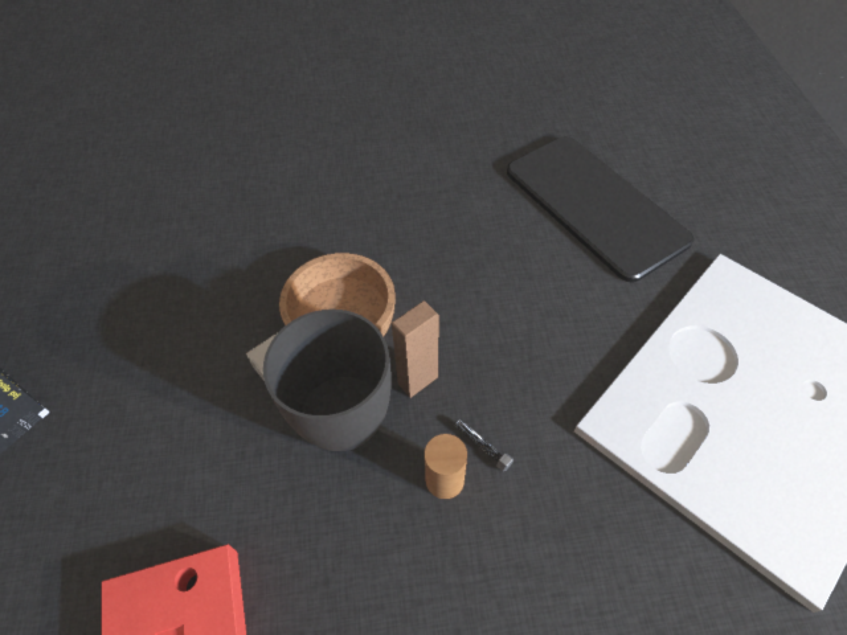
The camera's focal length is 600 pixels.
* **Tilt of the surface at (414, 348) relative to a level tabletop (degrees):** 90
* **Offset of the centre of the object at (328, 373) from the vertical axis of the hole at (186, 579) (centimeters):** 12.7
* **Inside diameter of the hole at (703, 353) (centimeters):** 4.5
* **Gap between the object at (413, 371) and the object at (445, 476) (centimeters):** 4.8
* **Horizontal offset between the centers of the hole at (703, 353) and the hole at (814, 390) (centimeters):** 7.0
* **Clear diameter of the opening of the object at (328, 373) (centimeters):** 6.6
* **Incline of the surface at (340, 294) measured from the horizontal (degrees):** 0
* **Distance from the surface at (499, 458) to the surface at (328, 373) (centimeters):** 12.3
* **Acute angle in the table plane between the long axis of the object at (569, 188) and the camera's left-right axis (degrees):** 56
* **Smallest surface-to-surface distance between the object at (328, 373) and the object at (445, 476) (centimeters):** 3.3
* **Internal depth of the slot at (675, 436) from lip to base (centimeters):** 0.5
